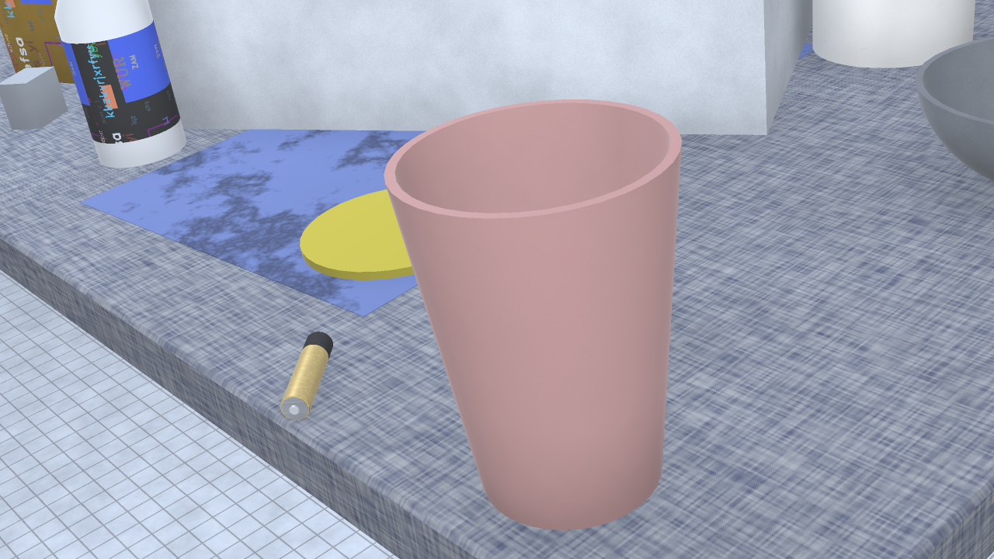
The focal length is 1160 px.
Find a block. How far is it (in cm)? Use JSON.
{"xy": [33, 98], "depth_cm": 73.7}
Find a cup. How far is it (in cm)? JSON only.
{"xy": [550, 296], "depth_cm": 29.2}
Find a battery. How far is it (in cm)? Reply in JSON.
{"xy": [307, 376], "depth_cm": 41.5}
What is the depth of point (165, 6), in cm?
66.7
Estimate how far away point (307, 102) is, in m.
0.67
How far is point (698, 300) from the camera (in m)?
0.45
